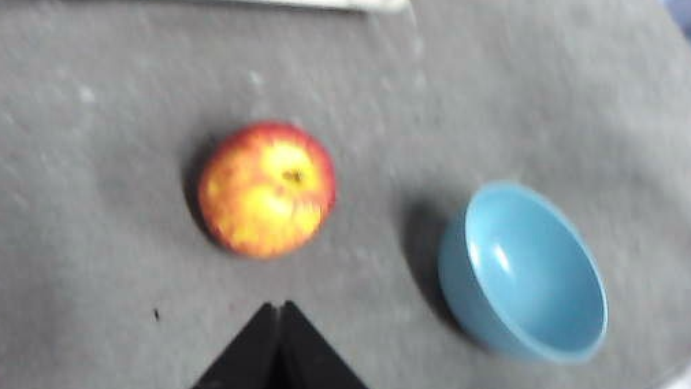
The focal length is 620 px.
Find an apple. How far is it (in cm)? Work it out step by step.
Position in the image: (266, 189)
Endpoints: (225, 246), (309, 134)
Span in the image = sqrt((309 - 225)**2 + (246 - 134)**2) = 140 px
Real span ~ 7.7 cm
Distance = focal length * real span / span in the image = 620 * 7.7 / 140 = 34.1 cm
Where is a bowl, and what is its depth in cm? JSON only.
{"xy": [523, 271], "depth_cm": 45.9}
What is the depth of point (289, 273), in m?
0.377
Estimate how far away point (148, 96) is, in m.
0.387
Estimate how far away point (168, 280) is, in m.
0.335
